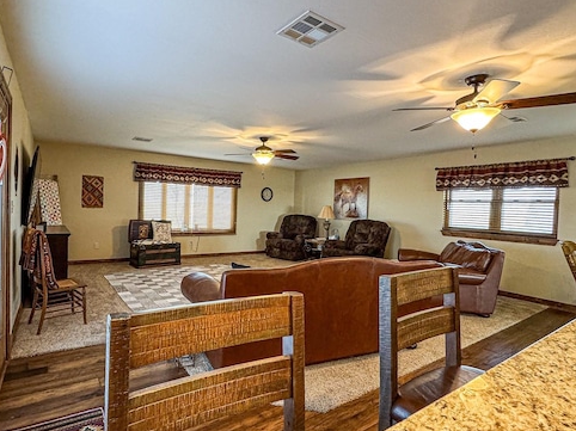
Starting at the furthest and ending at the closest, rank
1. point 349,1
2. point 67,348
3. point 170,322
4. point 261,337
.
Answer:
point 67,348 → point 349,1 → point 261,337 → point 170,322

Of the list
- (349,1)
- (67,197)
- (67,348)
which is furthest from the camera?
(67,197)

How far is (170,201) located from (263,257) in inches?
99.4

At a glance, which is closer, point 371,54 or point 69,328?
point 371,54

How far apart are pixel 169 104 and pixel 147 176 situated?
3630 millimetres

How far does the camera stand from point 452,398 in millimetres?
660

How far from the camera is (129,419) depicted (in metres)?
0.71

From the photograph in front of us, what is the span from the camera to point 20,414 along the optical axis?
1.84 meters

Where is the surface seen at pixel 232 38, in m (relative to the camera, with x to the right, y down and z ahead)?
(-0.38, -1.18, 2.26)

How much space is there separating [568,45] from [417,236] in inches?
186

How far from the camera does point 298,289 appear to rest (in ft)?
8.03

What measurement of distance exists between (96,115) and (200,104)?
1509 millimetres

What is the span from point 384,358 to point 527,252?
17.5 feet

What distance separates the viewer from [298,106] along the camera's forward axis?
3754 millimetres

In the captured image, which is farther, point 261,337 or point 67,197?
point 67,197

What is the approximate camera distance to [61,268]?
3999 mm

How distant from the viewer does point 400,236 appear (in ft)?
23.5

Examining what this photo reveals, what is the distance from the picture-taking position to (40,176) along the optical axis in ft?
18.6

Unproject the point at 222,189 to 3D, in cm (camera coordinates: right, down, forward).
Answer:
(-159, -64, 812)

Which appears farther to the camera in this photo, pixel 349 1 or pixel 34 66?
pixel 34 66

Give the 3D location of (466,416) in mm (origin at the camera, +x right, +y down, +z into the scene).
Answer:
(290, 331, 603)

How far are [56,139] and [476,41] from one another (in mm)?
6138

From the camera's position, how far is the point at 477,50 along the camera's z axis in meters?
2.49
